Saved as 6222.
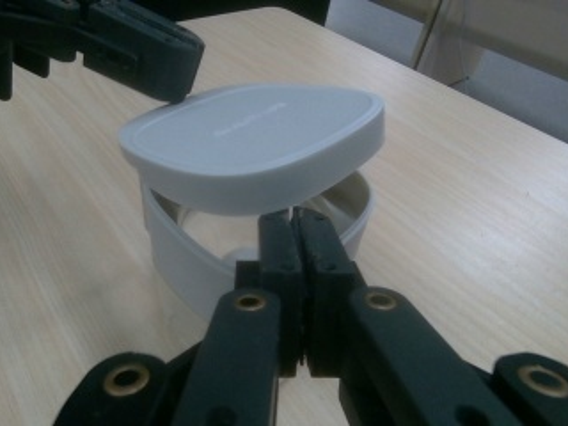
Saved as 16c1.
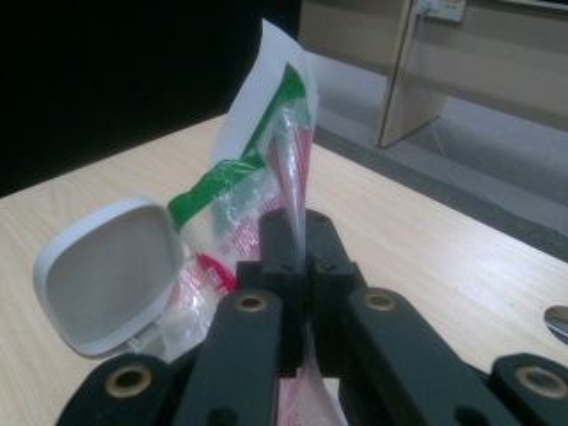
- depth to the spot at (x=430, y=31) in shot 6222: 156.4 cm
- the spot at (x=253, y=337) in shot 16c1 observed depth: 6.1 cm
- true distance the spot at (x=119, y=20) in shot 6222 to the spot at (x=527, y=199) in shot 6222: 32.5 cm
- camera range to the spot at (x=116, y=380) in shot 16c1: 5.4 cm
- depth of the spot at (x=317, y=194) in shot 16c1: 49.5 cm
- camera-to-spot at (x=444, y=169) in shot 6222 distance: 34.1 cm
